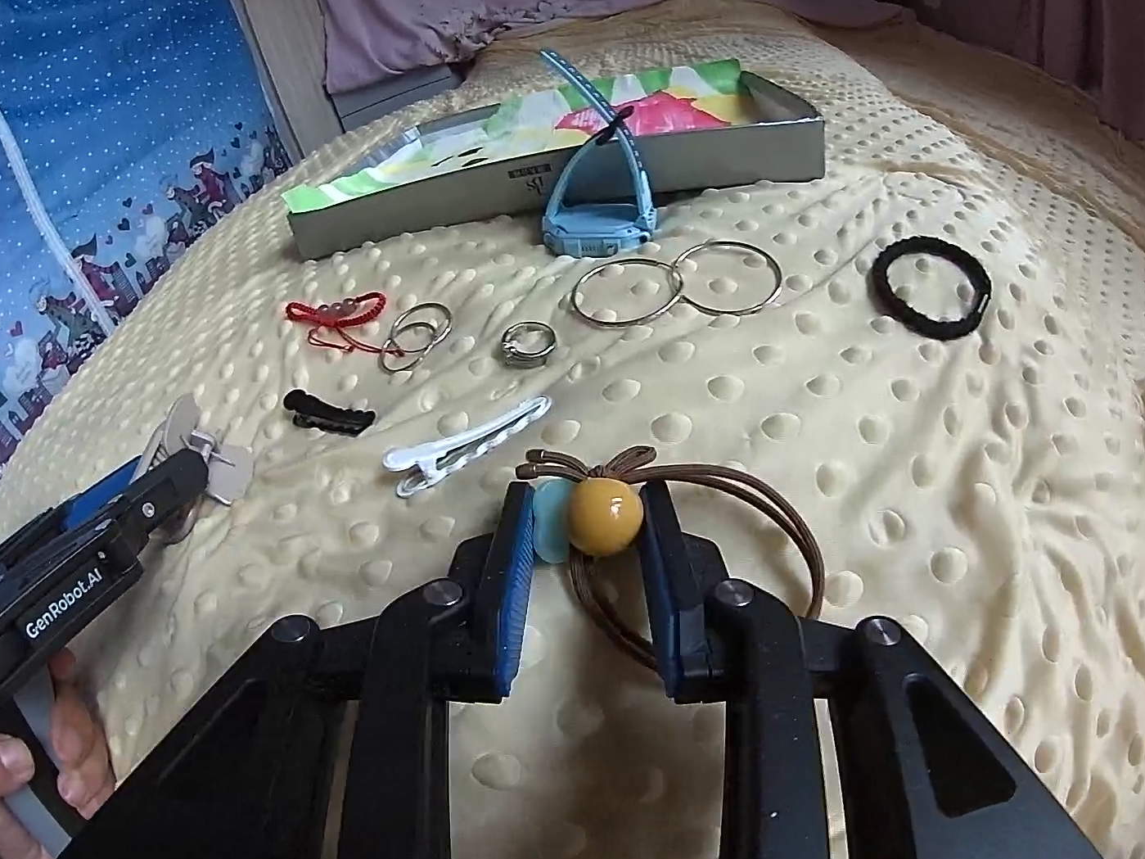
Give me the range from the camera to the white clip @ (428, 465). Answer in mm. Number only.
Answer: 149
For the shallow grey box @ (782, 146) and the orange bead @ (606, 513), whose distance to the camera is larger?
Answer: shallow grey box
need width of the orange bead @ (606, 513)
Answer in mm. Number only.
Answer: 16
